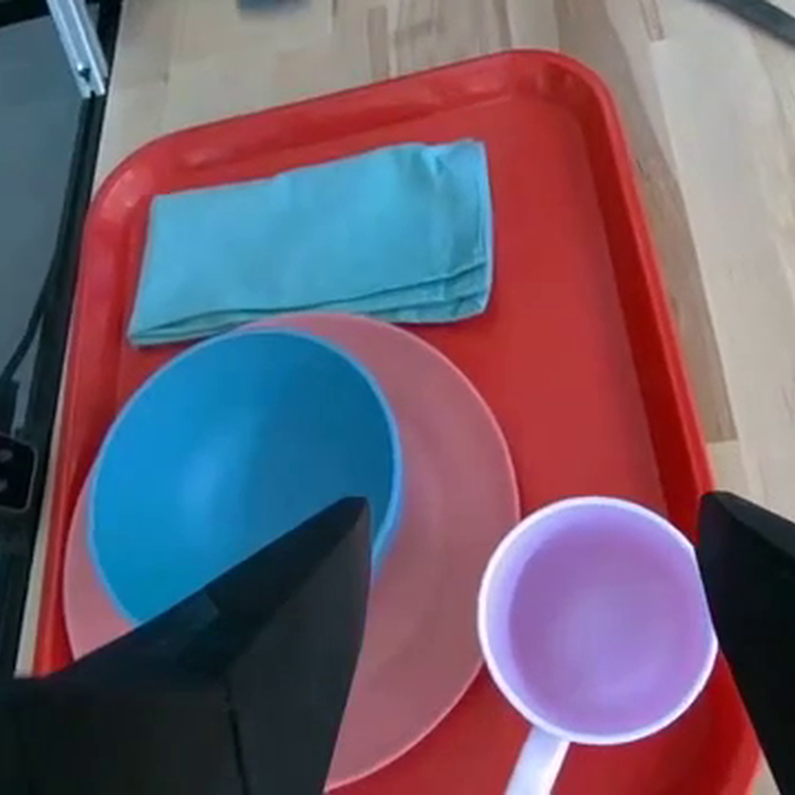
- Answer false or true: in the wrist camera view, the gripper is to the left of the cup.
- true
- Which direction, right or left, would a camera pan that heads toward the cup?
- right
